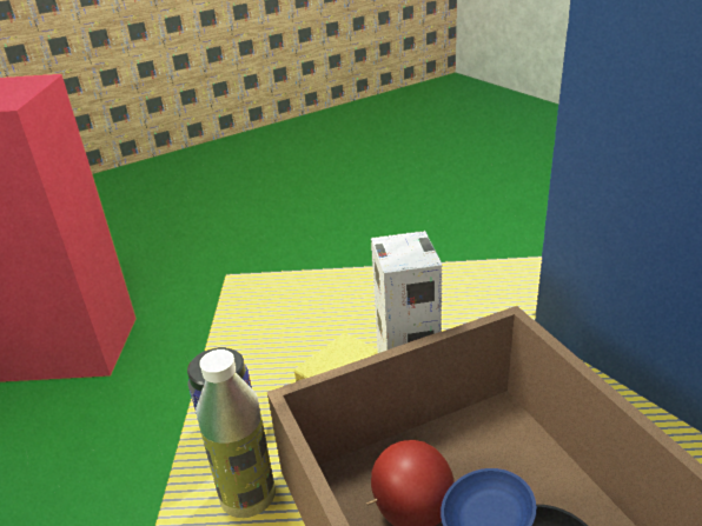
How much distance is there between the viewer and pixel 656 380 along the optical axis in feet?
2.441

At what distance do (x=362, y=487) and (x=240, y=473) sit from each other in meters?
0.134

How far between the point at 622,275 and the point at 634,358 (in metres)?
0.105

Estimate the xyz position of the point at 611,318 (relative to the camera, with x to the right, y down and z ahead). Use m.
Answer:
(0.308, 0.065, 0.765)

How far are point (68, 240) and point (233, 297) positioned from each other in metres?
1.187

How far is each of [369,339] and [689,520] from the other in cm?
44.7

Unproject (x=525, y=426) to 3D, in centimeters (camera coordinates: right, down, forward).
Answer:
(20.0, 18.7, 73.9)

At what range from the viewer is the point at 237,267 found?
276.0cm

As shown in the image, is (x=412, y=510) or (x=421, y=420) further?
(x=421, y=420)

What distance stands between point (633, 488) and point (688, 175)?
304 mm

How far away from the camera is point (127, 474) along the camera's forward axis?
186.0cm

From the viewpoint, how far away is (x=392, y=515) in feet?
1.978

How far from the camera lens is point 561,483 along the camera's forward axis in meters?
0.672

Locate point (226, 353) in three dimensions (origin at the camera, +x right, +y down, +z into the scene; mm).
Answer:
(-114, 83, 598)

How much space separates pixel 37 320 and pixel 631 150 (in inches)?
76.82

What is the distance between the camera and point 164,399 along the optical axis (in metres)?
2.111

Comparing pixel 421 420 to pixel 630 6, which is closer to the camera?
pixel 630 6

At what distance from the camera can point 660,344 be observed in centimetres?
72.1

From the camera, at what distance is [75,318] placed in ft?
6.850

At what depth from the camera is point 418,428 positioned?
0.747m
